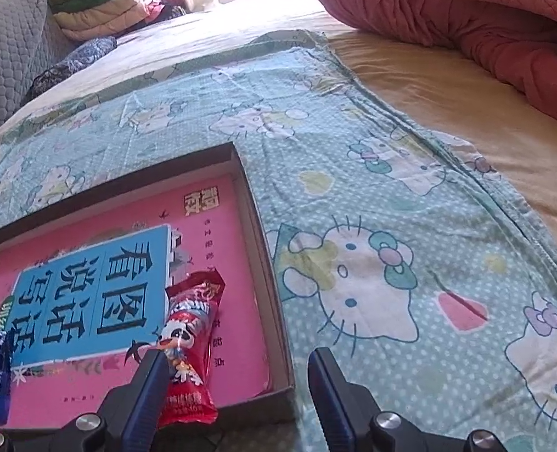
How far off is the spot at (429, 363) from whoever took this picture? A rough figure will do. Approx. 15 centimetres.
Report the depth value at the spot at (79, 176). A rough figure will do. Approx. 37 centimetres.
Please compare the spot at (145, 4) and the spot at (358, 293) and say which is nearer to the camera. The spot at (358, 293).
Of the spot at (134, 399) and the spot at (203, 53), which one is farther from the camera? The spot at (203, 53).
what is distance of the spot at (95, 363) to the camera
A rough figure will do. Approx. 17 centimetres.
